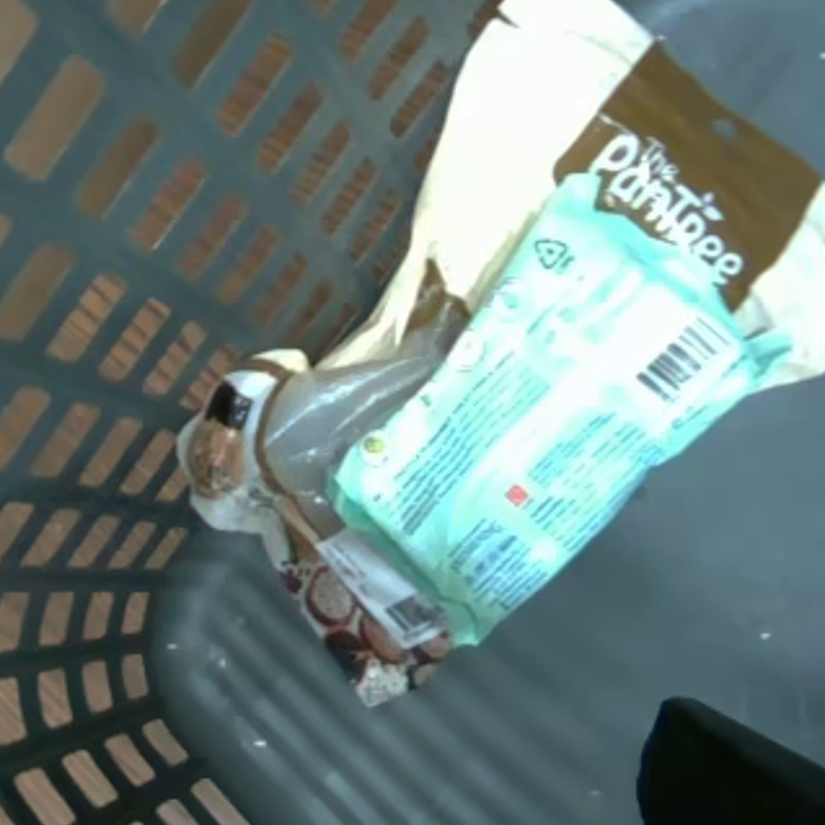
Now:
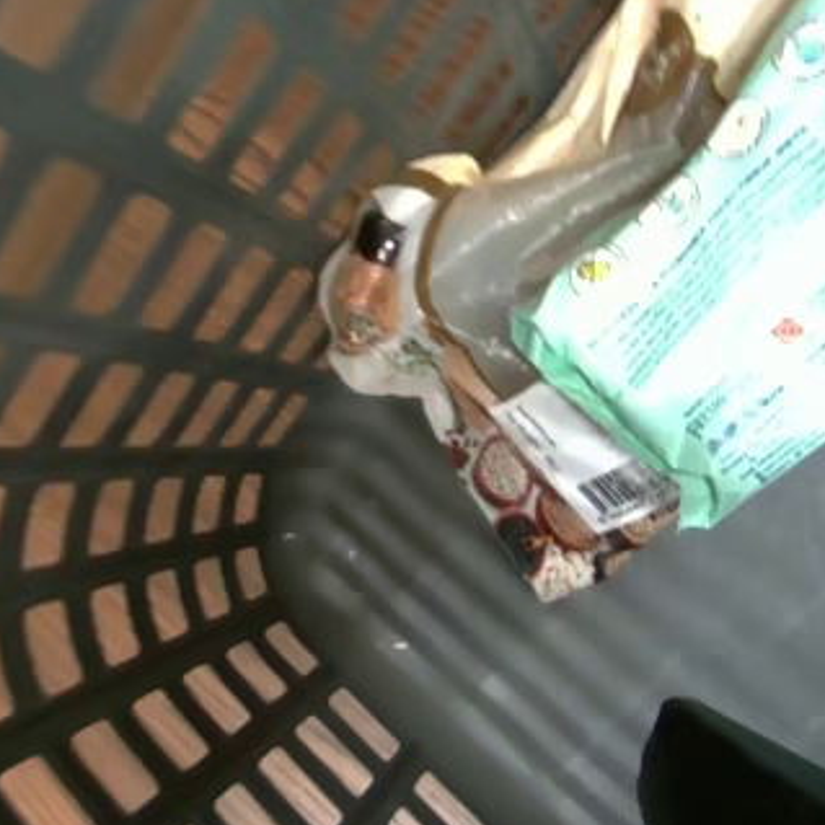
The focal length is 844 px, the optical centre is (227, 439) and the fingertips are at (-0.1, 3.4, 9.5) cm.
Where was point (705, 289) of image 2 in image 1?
[456, 461]
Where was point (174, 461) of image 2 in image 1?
[66, 579]
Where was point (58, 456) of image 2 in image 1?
out of view
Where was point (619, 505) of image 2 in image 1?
[417, 626]
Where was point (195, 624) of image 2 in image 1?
[79, 715]
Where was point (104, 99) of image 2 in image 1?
out of view
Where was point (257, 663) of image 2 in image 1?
[131, 752]
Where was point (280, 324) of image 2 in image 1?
[152, 473]
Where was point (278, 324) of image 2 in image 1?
[150, 473]
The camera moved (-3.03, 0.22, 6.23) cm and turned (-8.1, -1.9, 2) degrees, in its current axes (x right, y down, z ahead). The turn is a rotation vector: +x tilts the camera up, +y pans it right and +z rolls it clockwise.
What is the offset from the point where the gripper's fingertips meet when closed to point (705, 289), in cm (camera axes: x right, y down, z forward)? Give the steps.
In image 1: (456, 461)
Lens distortion: small
Without the rotation = (456, 461) rotated by (8.1, 1.9, -2) degrees = (487, 332)
Shift in x = 487 - 705 = -218 px
Pixels from centre = 487 - 227 = 260 px
Depth = (focal length * move right - pixels from centre * move ahead) / shift = (844 * (-3.03) - 260 * 6.23) / (-218) = (-2557.32 - 1619.8) / (-218) = -4177.12 / (-218) = 19.2 cm
Right of the camera = (x - centre x) * depth / focal length = (705 - 227) * 19.2 / 844 = 10.9 cm
Down from the camera = (y - centre y) * depth / focal length = (289 - 439) * 19.2 / 844 = -3.4 cm
From the fingertips = (right, down, depth) - fingertips = (10.9, -3.4, 19.2) - (-0.1, 3.4, 9.5) = (11.0, -6.8, 9.7) cm
Would closing now pinch that exact spot? no
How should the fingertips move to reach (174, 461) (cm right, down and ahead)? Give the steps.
In image 1: (66, 579)
Lens distortion: small
Without the rotation = (66, 579) rotated by (8.1, 1.9, -2) degrees = (100, 463)
Shift in x = 100 - 174 = -74 px
Pixels from centre = 100 - 227 = -127 px
Depth = (focal length * move right - pixels from centre * move ahead) / shift = (844 * (-3.03) - (-127) * 6.23) / (-74) = (-2557.32 - (-791.21)) / (-74) = -1766.11 / (-74) = 23.9 cm
Right of the camera = (x - centre x) * depth / focal length = (174 - 227) * 23.9 / 844 = -1.5 cm
Down from the camera = (y - centre y) * depth / focal length = (461 - 439) * 23.9 / 844 = 0.6 cm
From the fingertips = (right, down, depth) - fingertips = (-1.5, 0.6, 23.9) - (-0.1, 3.4, 9.5) = (-1.4, -2.8, 14.4) cm
Would closing now pinch that exact spot? no
